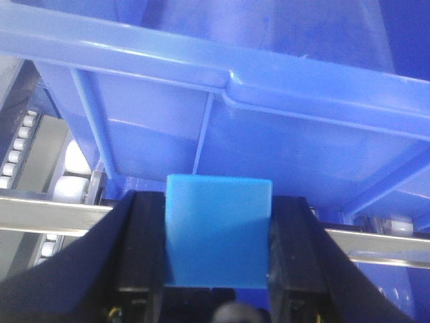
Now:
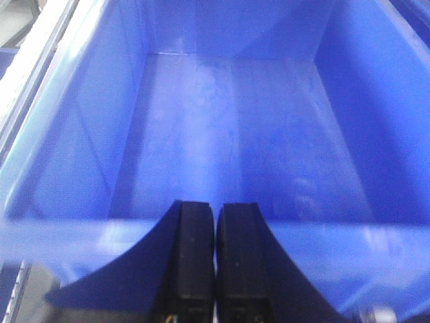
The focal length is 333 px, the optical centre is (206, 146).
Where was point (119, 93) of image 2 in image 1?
out of view
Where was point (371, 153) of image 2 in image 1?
[423, 58]
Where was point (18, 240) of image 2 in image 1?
[23, 21]
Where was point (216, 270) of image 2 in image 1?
on the gripper
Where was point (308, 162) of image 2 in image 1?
[347, 64]
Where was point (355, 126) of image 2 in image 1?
[408, 29]
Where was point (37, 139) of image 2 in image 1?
out of view
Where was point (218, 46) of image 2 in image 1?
out of view
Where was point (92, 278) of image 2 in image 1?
on the gripper
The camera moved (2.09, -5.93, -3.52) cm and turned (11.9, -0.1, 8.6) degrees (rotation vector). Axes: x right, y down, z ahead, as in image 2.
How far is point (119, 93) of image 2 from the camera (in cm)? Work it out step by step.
Match in image 1: out of view, so can't triangulate
Estimated depth ≈ 42.0 cm
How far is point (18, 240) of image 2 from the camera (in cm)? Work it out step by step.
Match in image 1: (23, 21)
Lens distortion: small
Corrected for the turn = (23, 21) rotated by (-11.9, 0.1, -8.6) degrees = (21, 122)
Disparity in y = 122 − 240 = -118 px
Pixels from centre = 122 − 146 = -24 px
Depth = (focal length × move down − pixels from centre × move ahead) ÷ disparity = (333 × (-5.93) − (-24) × (-3.52)) ÷ (-118) = (-1974.69 − 84.48) ÷ (-118) = -2059.17 ÷ (-118) = 17.5 cm
